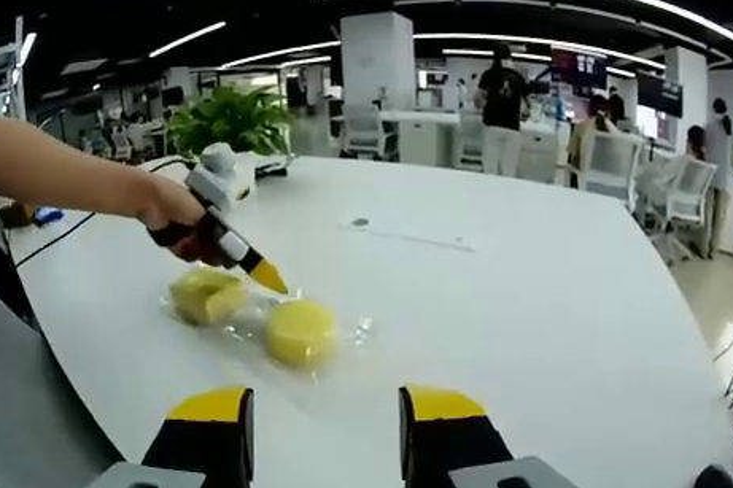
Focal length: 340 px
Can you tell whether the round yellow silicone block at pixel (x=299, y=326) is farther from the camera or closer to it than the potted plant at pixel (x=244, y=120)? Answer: Closer.
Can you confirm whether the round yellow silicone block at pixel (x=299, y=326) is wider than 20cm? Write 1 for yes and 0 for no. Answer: 0
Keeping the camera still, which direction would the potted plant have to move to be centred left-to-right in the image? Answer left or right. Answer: Right.
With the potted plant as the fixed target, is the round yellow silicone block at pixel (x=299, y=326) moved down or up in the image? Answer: Up.
